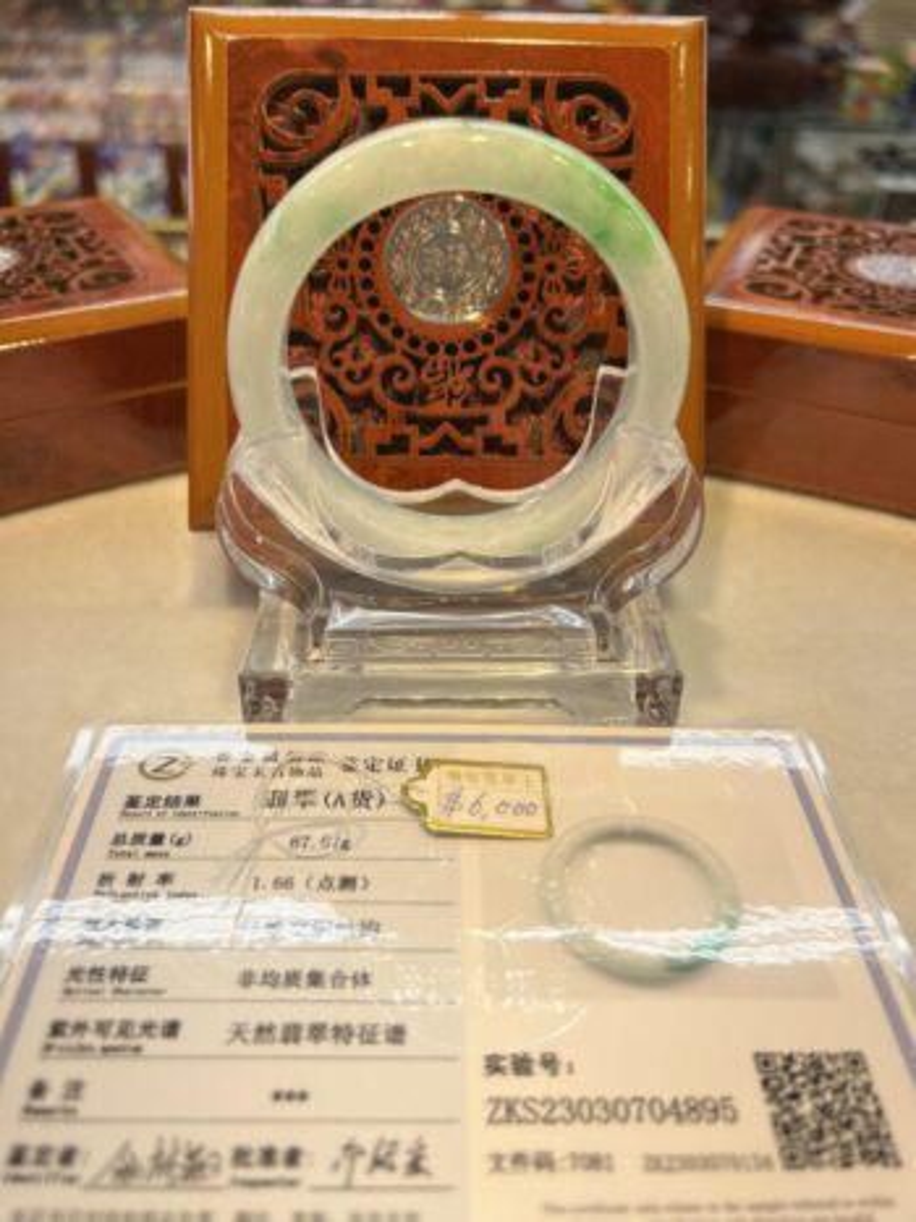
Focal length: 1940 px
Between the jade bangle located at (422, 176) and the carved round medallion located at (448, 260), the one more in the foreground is the jade bangle.
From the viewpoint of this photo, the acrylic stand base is 322 mm away.
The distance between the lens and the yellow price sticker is 296 mm.
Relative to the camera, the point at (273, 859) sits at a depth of 284 mm.
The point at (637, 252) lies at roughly 302 mm from the camera.
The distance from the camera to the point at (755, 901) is 282 mm.
